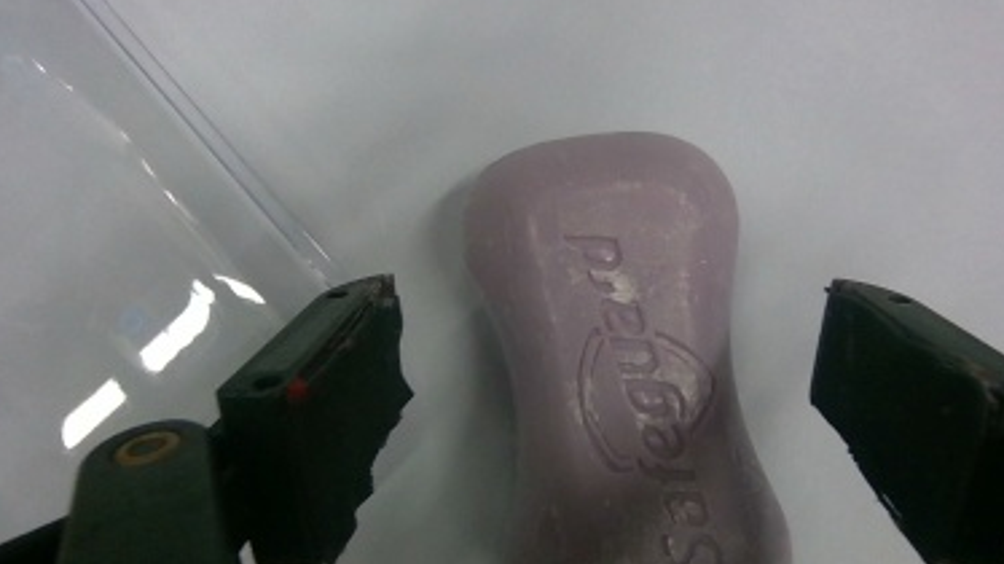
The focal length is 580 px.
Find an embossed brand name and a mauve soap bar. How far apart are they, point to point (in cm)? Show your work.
Embossed brand name: at (640, 369), depth ≈ 9.4 cm
Mauve soap bar: at (648, 535), depth ≈ 9.1 cm
Gap across the image ≈ 2.6 cm
Depth gap = 9.4 - 9.1 = 0.3 cm
Total distance = √(gap across the image² + depth gap²) = √(2.6² + 0.3²) = 2.6 cm
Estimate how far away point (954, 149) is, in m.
0.14
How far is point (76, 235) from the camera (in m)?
0.12
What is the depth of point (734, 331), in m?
0.13
